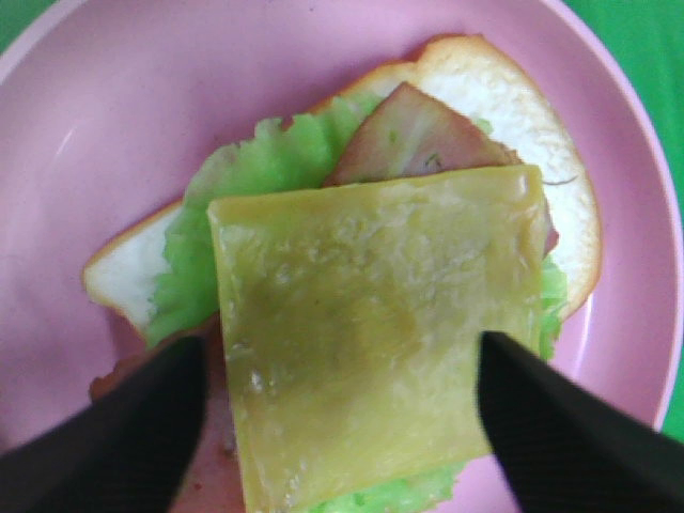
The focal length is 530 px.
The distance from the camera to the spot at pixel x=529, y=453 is ten centimetres.
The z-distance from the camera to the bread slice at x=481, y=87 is fifteen centimetres.
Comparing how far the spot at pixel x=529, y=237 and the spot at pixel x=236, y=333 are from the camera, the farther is the spot at pixel x=529, y=237.
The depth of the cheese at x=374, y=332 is thirteen centimetres.
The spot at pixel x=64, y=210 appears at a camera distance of fourteen centimetres.
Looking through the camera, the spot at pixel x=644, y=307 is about seventeen centimetres away.
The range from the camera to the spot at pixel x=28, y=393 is fourteen centimetres.
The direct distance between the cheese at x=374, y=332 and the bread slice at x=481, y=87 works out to eight centimetres.
